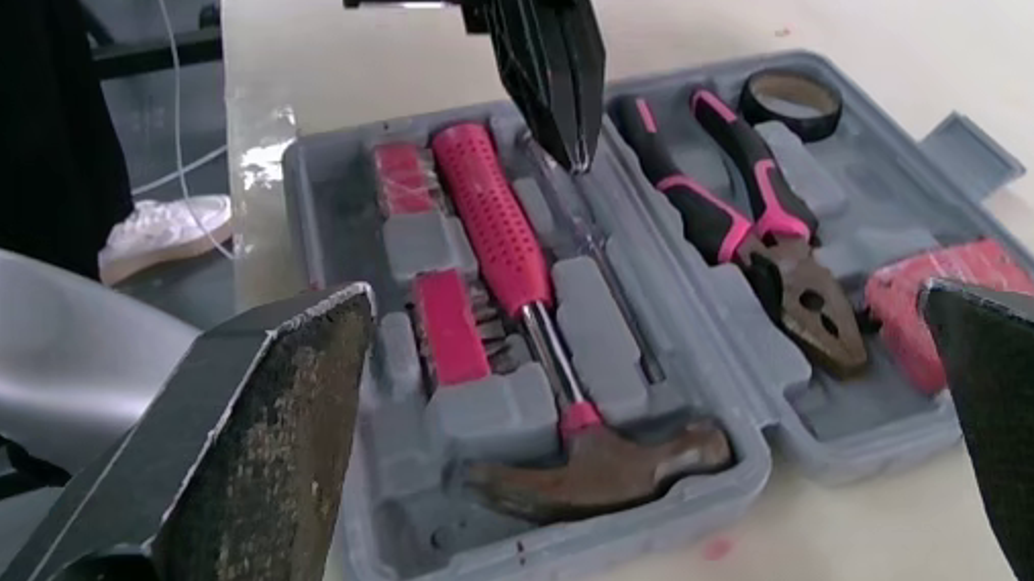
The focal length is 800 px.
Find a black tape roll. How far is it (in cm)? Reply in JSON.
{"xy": [794, 94], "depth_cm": 34.7}
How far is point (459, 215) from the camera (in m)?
0.299
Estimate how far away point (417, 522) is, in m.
0.217
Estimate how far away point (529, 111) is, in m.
0.253
